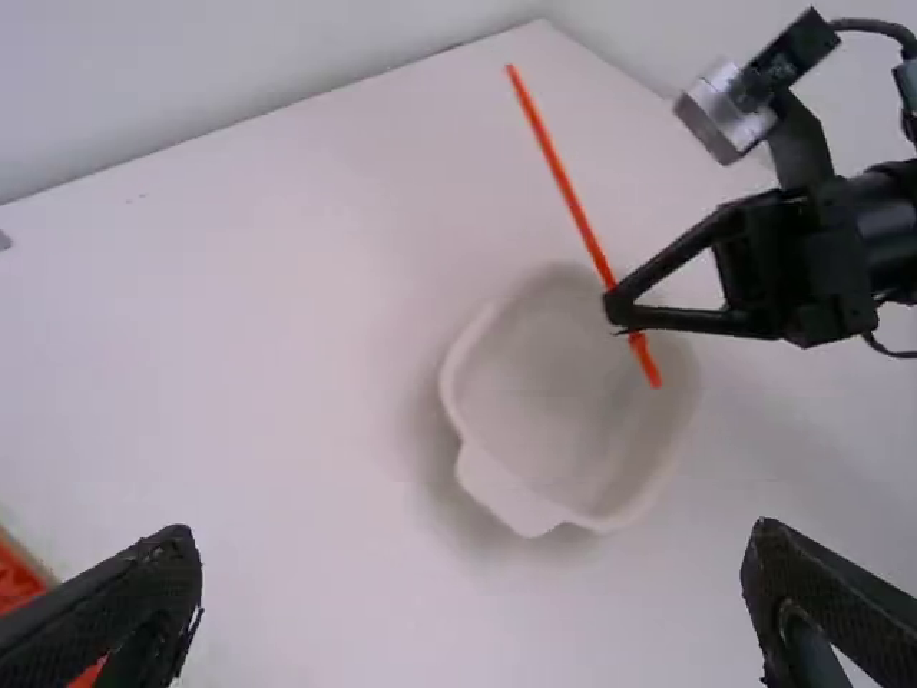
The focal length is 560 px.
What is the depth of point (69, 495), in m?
0.252
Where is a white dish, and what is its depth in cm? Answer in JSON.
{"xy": [568, 433], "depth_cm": 37.0}
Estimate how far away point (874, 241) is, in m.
0.237
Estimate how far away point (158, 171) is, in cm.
39.0
